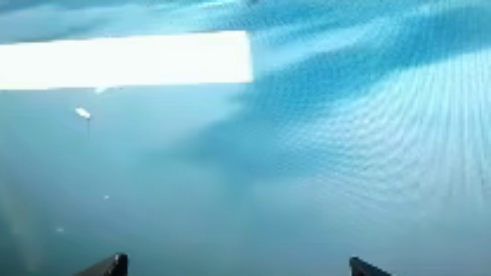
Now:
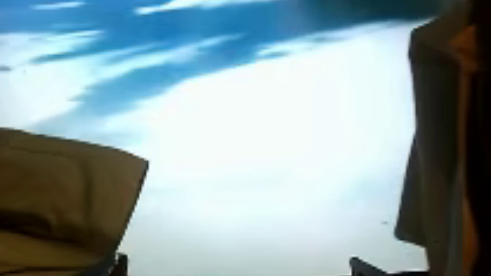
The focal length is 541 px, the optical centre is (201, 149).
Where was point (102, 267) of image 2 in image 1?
on the gripper
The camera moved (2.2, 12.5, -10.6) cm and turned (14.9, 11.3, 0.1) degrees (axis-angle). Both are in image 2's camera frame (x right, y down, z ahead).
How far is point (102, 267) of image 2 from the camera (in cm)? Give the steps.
In image 1: it moves with the camera, so can't triangulate
Depth ~ 17.6 cm
